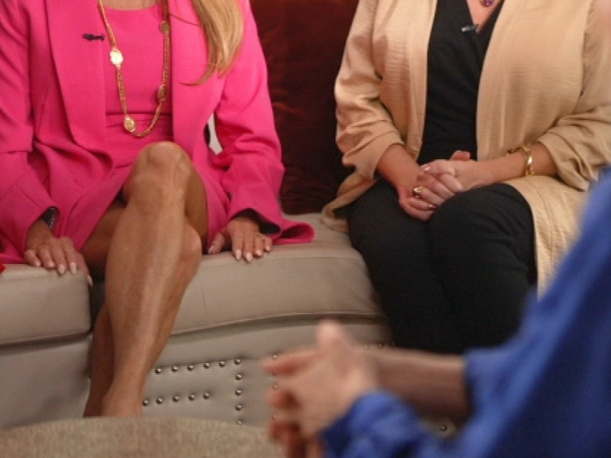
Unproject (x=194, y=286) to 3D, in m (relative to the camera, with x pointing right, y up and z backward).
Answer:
(-0.18, -0.10, -2.80)

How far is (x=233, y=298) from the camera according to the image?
2.83 m

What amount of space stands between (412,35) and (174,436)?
4.24 feet

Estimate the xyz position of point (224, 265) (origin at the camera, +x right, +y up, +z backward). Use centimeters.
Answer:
(-14, -6, -284)

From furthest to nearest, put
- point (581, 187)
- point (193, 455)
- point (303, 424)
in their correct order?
point (581, 187) → point (193, 455) → point (303, 424)

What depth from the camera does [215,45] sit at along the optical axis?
2.99 metres

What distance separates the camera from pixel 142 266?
8.73 feet

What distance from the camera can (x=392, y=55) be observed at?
3.00m

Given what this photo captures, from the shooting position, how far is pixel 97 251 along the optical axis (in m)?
2.82

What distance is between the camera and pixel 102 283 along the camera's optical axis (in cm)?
286

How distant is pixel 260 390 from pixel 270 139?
46 cm

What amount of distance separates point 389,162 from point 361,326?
295mm

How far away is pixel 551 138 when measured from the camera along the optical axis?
9.62 feet

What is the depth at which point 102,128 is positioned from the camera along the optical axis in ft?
9.61

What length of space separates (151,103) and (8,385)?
575mm

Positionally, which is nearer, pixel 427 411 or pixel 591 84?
pixel 427 411

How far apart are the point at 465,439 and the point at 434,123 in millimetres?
1793

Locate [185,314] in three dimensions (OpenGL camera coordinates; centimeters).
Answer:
(-20, -14, -279)

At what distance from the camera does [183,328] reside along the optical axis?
2.80 m

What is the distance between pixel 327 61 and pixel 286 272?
0.56 meters

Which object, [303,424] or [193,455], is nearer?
[303,424]

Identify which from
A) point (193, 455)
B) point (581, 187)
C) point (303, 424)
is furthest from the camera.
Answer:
point (581, 187)
